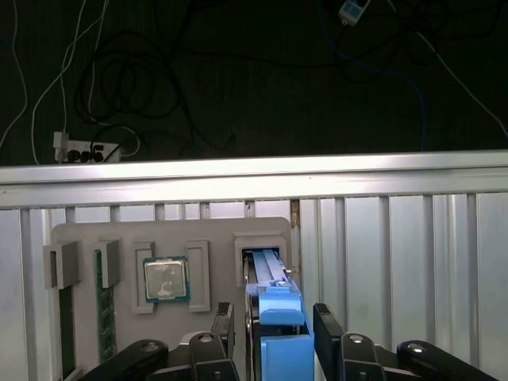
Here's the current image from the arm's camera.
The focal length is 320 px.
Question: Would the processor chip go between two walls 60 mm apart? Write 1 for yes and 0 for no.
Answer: 1

